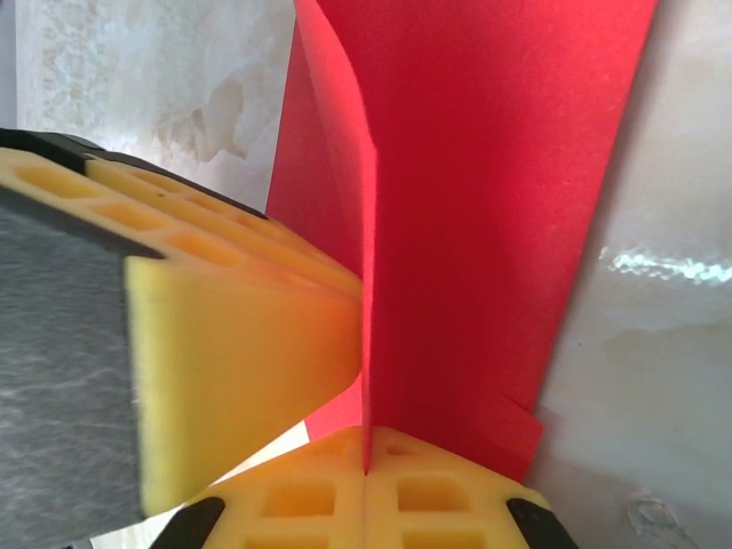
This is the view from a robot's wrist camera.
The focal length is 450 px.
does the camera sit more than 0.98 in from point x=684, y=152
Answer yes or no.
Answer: Yes
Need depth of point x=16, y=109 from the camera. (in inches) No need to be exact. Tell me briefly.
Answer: Point x=16, y=109 is at a depth of 19 in.
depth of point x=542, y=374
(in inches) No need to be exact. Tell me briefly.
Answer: Seen from the camera, point x=542, y=374 lies at a depth of 3 in.
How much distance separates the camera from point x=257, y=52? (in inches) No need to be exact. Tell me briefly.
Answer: The camera sees point x=257, y=52 at a depth of 5 in.
